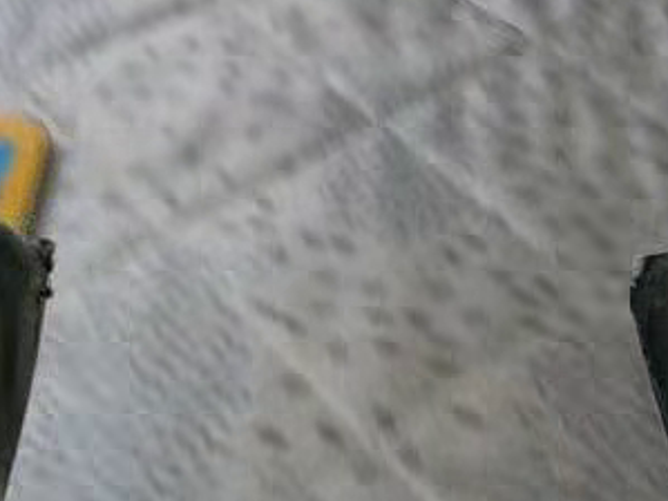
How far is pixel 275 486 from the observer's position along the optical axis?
9.67 inches

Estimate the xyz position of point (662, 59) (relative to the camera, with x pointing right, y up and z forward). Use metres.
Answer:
(0.144, 0.084, 0.406)

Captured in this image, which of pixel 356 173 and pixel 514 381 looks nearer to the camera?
pixel 514 381

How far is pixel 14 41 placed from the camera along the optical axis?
0.356 meters

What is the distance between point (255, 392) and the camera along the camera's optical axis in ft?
0.864

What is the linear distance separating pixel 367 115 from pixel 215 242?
90mm

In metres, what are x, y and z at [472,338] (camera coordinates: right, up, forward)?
(0.043, -0.027, 0.287)

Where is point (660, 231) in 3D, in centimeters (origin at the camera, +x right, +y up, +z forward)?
(11.6, 0.7, 33.2)

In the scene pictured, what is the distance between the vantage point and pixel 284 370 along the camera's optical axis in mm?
270

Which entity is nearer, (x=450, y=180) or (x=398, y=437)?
(x=398, y=437)

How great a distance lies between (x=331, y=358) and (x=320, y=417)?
0.067 ft

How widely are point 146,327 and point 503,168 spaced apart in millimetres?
148

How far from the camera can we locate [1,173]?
29.9 centimetres

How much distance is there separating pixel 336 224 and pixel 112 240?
0.075 metres

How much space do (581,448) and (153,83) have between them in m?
0.203

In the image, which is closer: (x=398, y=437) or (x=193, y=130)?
(x=398, y=437)

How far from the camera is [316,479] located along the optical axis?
248mm

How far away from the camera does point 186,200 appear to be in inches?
12.22

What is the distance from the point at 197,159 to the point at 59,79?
69 mm

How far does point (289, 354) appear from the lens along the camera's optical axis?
0.899ft

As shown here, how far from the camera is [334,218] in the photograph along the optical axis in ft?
1.030
